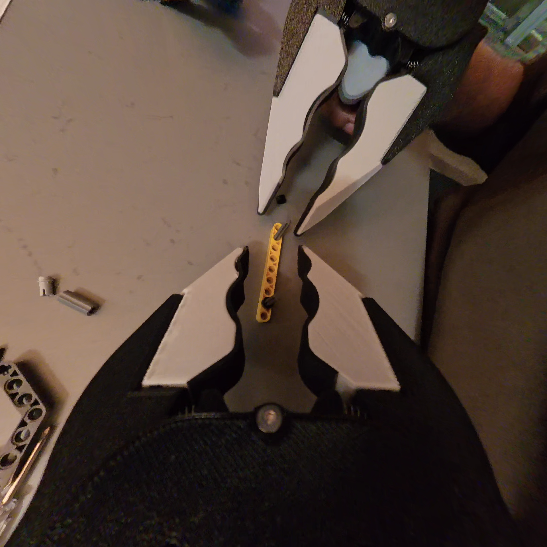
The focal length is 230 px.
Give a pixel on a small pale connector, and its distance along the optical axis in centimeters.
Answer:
[46, 285], 11.9 centimeters

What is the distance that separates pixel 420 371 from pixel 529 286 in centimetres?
13.5

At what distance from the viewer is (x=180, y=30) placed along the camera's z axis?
20.2cm

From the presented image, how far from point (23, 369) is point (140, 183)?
119mm

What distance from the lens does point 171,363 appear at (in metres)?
0.068

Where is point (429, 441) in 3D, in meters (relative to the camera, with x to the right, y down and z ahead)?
(0.035, 0.038, 0.052)

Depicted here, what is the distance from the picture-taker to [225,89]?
0.652 feet

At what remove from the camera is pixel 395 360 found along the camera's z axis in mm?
69

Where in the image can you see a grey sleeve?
(77,302)

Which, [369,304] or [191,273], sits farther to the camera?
[191,273]

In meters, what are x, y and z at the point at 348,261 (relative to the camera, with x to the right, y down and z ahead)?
(0.061, -0.010, 0.186)

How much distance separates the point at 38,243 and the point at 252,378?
0.143 meters

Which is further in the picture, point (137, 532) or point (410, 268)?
point (410, 268)

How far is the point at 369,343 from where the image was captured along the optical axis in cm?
7.5

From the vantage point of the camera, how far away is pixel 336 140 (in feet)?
0.727

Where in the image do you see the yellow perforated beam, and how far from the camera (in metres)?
[270,275], 0.156 metres

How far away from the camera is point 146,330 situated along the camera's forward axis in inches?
3.09

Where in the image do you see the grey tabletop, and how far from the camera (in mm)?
(118, 148), 156 mm

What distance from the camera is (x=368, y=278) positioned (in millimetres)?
186

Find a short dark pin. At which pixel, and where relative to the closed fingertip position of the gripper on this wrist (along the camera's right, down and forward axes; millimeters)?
(268, 302), offset (-3, 33, -7)

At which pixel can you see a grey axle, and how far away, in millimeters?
[282, 229], 167 millimeters

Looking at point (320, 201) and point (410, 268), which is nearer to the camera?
point (320, 201)

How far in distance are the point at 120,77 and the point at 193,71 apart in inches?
2.27
